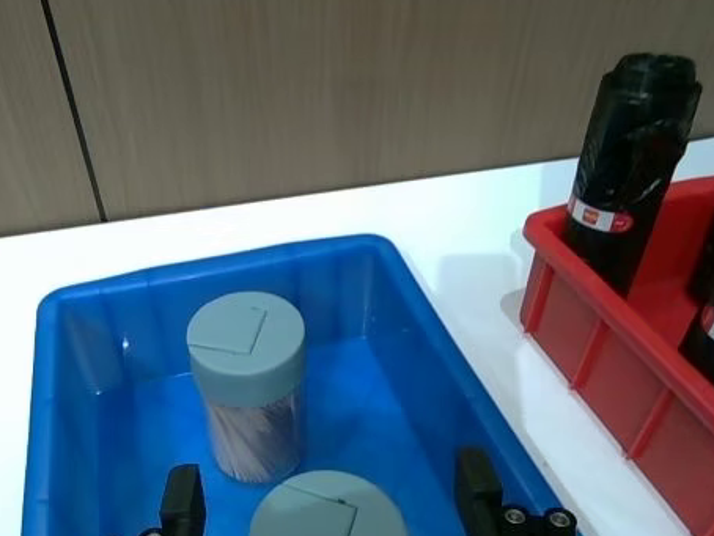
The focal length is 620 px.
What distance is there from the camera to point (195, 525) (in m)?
0.16

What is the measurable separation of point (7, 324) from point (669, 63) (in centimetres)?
38.3

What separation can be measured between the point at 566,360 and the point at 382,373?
0.10 m

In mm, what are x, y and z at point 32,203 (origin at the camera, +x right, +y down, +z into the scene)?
(-236, -47, 431)

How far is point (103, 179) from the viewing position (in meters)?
0.44

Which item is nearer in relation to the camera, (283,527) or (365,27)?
(283,527)

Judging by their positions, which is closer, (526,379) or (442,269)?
(526,379)

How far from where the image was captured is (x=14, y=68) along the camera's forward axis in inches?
14.74

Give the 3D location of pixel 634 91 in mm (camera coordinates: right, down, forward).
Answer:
(119, -76, 278)

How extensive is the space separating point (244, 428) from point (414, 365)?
0.09m

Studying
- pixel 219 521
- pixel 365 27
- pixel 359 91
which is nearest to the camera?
pixel 219 521

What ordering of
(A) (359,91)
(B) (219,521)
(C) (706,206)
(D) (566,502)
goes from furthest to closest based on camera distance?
(A) (359,91) → (C) (706,206) → (D) (566,502) → (B) (219,521)

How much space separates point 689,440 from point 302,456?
0.17 m

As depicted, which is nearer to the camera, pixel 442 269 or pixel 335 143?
pixel 442 269

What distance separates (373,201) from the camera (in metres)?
0.50

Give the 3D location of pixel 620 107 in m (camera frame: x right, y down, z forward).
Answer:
(0.115, -0.070, 0.282)

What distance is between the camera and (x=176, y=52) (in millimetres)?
402

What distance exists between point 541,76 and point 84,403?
0.41 metres

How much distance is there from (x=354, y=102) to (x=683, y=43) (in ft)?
0.92

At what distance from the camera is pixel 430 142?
1.664ft

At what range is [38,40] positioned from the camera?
0.37m

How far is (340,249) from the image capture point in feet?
1.06

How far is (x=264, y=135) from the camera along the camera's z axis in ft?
1.50
